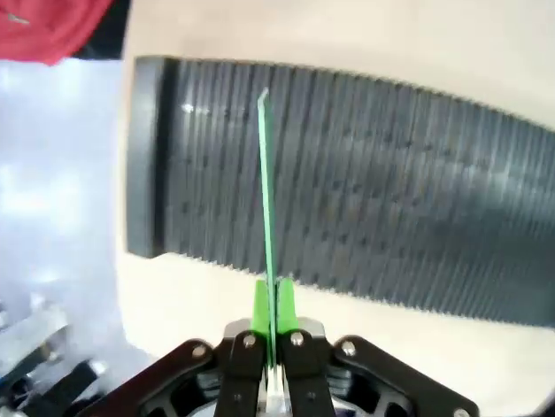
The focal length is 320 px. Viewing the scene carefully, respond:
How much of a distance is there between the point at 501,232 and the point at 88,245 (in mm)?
1767

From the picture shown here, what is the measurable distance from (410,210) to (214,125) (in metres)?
0.172

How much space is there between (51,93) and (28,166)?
489mm

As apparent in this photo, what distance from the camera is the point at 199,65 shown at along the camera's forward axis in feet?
0.796

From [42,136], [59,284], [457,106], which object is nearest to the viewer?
[457,106]

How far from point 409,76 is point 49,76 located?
1784 millimetres

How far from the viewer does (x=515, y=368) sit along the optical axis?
26.2 centimetres

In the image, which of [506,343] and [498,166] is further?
[506,343]

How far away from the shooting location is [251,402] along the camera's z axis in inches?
3.05

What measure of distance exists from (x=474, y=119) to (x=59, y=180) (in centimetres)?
179.8

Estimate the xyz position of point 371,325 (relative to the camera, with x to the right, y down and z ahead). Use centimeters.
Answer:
(9.2, 11.4, 29.1)

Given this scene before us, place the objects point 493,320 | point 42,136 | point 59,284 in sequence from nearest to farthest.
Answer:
1. point 493,320
2. point 42,136
3. point 59,284

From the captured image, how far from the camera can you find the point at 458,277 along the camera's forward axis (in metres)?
0.242

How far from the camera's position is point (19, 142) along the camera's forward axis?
4.776ft

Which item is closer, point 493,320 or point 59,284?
point 493,320

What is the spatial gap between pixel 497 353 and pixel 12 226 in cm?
249.0

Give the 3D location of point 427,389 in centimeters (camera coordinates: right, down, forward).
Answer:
(4.4, 5.3, 7.6)

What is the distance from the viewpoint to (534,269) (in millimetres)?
222

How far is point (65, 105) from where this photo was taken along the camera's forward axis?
1.302 meters

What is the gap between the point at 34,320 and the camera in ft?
5.637

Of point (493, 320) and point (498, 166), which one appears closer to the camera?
point (498, 166)

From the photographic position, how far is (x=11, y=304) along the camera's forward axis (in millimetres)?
1941

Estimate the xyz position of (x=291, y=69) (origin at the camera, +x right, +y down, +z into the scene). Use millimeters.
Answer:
(11, -107, 230)
